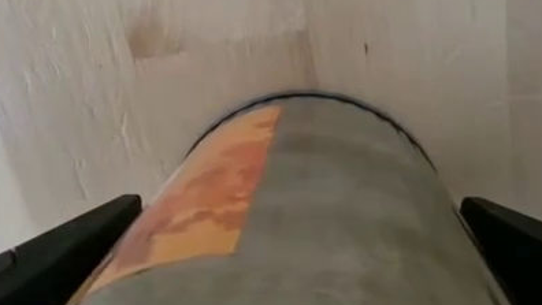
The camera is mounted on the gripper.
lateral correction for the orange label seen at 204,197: Left 2.1 centimeters
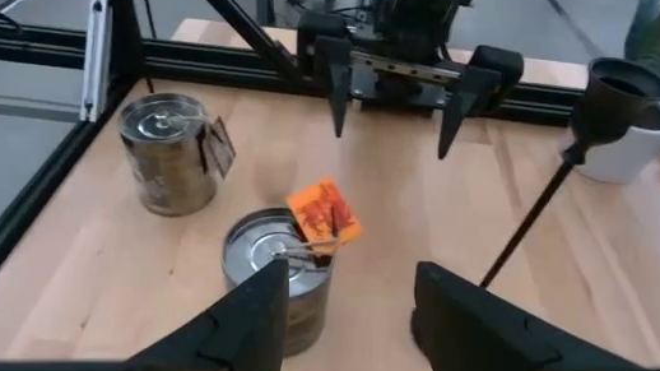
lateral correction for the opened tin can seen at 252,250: Left 5.4 centimeters
